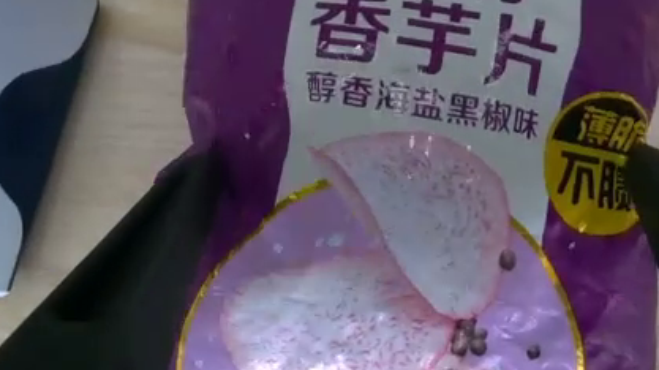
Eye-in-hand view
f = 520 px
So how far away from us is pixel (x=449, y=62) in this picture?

Somewhere near 4.4 in.

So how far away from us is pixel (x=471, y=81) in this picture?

Somewhere near 4.4 in.

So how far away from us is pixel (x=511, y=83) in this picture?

Somewhere near 4.4 in.

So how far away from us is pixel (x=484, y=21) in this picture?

Somewhere near 4.3 in.

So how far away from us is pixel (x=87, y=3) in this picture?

Somewhere near 7.4 in.

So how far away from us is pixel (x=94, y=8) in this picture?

Somewhere near 7.5 in.

